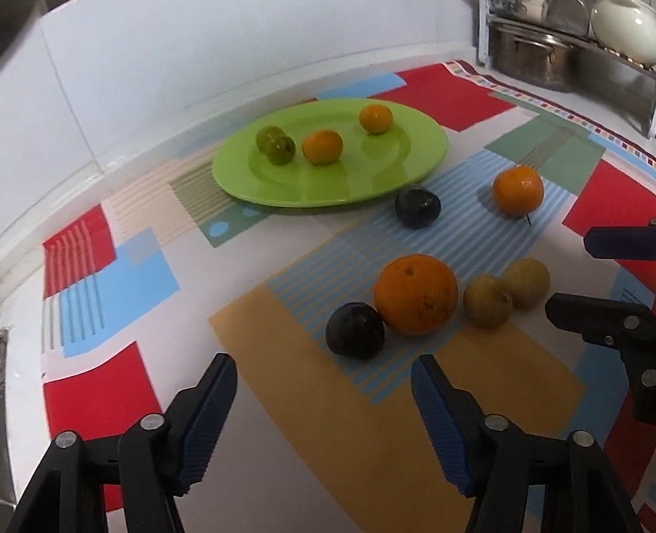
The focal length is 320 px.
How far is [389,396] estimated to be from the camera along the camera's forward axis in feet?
0.460

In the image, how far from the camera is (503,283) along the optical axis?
0.150 metres

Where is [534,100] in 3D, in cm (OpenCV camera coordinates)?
(33.9, -27.6, 39.7)

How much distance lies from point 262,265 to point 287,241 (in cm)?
2.6

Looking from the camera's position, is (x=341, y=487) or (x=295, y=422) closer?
(x=341, y=487)

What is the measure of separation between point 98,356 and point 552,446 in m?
0.242

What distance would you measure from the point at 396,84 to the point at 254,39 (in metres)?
0.222

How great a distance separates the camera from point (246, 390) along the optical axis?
151mm

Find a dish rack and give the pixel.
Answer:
(573, 37)

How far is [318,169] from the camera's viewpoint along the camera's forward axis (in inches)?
10.83

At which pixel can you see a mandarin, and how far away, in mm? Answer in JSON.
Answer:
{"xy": [516, 190], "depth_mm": 191}

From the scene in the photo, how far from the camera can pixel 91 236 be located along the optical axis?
0.263 m

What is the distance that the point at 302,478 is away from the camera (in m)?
0.118

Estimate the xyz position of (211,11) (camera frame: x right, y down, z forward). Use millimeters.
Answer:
(-127, -284, 255)

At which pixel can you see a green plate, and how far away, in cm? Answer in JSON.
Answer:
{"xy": [379, 179], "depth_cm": 24.2}

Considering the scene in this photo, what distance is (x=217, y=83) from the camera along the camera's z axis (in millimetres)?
317

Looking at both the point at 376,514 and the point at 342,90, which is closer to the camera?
the point at 376,514

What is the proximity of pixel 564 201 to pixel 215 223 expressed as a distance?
29.9 centimetres

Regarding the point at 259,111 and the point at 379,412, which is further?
the point at 259,111

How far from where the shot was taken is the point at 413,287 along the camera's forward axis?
0.141 metres
